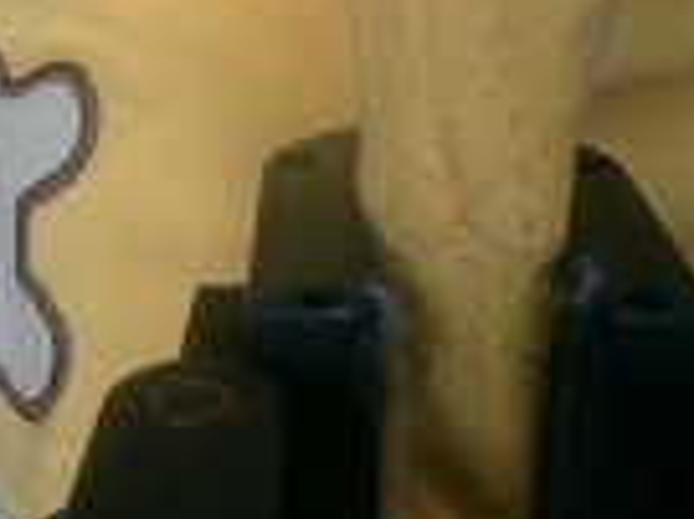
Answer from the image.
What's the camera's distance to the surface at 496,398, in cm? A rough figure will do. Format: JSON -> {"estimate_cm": 9}
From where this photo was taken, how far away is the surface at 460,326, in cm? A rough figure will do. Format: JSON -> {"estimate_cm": 9}
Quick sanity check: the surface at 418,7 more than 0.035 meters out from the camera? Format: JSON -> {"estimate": true}
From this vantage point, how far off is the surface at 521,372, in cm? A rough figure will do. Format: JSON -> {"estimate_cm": 9}
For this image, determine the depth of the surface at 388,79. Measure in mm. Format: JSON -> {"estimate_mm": 85}
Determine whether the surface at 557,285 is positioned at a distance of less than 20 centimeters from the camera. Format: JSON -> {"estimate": true}
